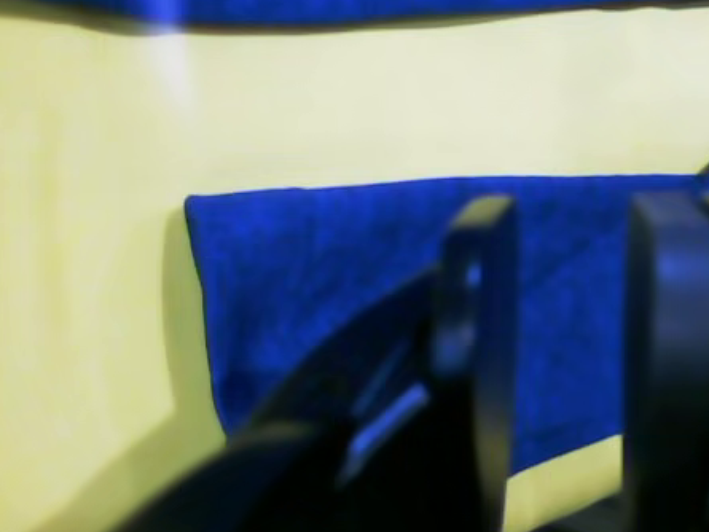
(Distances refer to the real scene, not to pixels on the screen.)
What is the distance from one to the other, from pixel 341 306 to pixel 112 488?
51 mm

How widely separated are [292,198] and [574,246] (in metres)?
0.066

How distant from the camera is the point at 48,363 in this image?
0.164 m

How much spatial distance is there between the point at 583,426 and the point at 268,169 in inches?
3.47

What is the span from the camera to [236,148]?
17.6 cm

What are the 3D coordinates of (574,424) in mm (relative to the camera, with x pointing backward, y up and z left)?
(-193, -37, -50)

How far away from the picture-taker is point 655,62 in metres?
0.211

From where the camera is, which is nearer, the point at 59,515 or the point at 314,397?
the point at 314,397

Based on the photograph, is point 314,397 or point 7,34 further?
point 7,34

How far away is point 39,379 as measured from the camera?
0.164 metres

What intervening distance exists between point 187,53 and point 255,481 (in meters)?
0.114

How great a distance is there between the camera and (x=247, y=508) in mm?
74

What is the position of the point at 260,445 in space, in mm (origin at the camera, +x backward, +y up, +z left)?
(-83, -16, 8)

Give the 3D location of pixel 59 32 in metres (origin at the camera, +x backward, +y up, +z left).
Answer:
(-0.167, 0.039, 0.046)

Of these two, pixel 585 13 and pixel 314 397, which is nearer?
pixel 314 397

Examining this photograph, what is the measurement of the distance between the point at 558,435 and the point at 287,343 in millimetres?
64

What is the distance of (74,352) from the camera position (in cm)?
16.5

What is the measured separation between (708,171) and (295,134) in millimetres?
107

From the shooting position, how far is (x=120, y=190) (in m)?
0.169

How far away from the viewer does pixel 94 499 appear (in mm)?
165

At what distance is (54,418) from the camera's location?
6.46 inches
